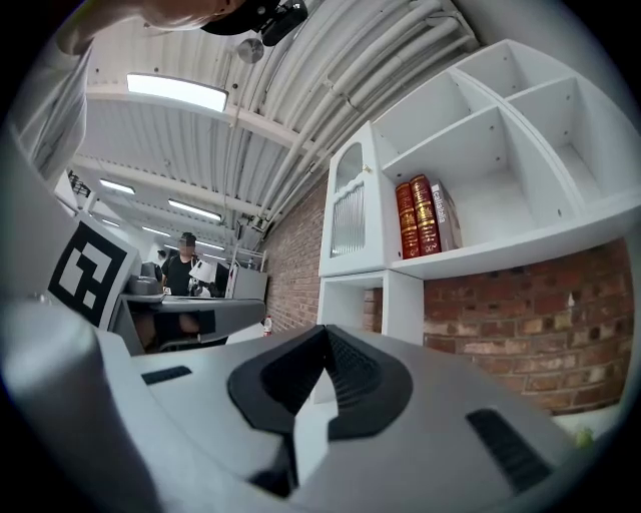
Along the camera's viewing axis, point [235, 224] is 3.768 m out.
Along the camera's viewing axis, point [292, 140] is 1.397 m out.
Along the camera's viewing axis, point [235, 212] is 3.269 m out.
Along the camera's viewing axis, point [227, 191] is 2.576 m out.
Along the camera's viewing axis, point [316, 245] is 1.341 m out.
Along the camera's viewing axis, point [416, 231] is 0.369 m out.
